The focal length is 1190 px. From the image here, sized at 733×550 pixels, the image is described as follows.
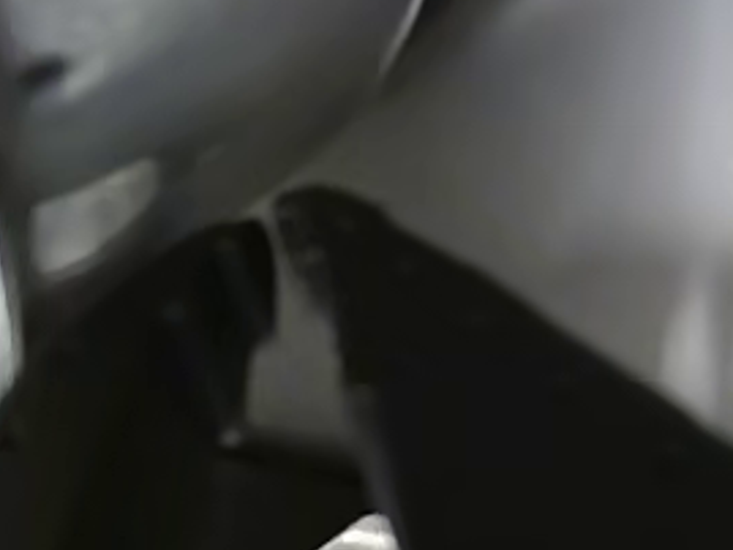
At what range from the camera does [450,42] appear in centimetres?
20.0

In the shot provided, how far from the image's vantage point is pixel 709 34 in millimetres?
163

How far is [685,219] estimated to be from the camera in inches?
7.33

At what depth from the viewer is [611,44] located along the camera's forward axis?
0.18m

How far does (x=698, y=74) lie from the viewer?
169 millimetres

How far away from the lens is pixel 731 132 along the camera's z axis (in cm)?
17.0

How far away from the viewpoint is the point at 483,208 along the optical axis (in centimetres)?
21.9
